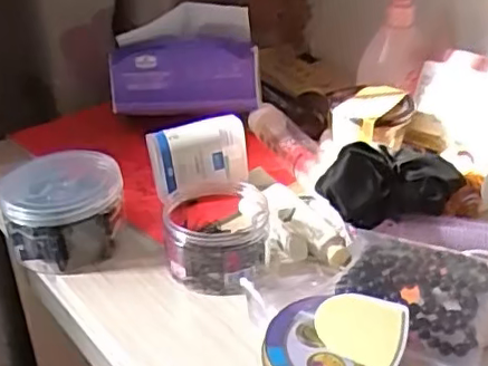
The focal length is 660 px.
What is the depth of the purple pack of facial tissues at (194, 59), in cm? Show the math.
Endpoints: (109, 60), (258, 60)
Real size ≈ 15.2 cm
Size in pixels = 258 - 109 = 149 px
Distance from the camera = focal length · real size / size in pixels = 660 · 15.2 / 149 = 67.3 cm
